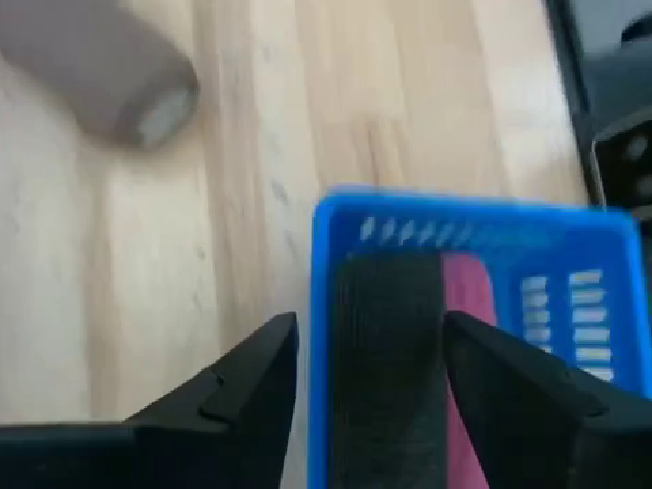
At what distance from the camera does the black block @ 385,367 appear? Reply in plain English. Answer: The camera is 11.9 cm from the black block @ 385,367.
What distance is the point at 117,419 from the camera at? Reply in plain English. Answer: Roughly 15.6 cm.
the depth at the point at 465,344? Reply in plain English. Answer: Around 9.1 cm.
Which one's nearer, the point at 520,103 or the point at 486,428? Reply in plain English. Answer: Going with the point at 486,428.
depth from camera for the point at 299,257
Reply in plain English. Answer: It's 18.1 cm away.
